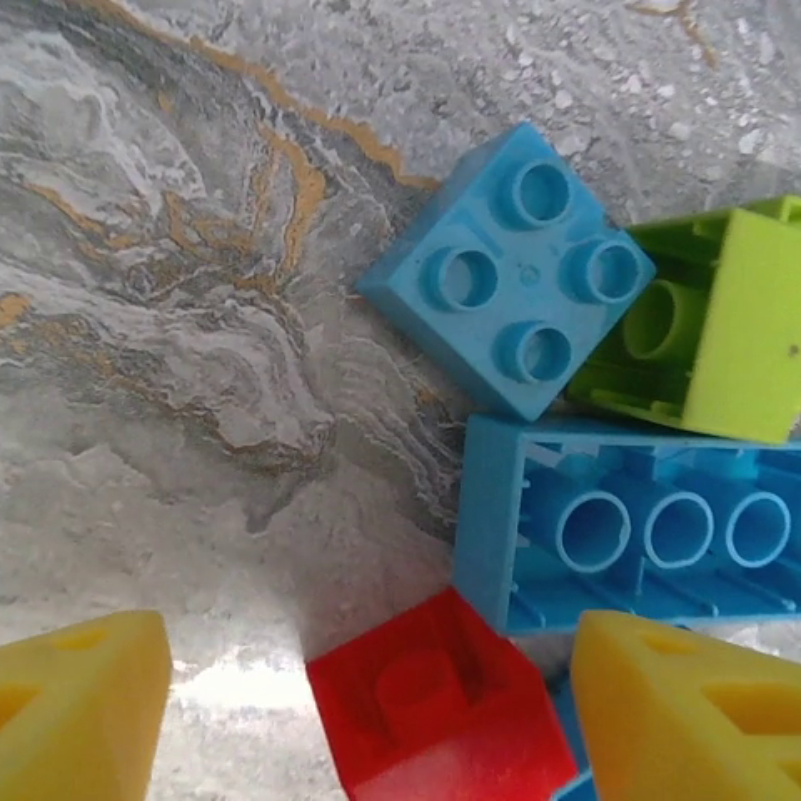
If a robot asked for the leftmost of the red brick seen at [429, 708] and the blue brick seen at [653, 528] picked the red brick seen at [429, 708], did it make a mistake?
no

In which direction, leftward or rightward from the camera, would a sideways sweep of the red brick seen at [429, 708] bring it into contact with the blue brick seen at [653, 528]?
rightward

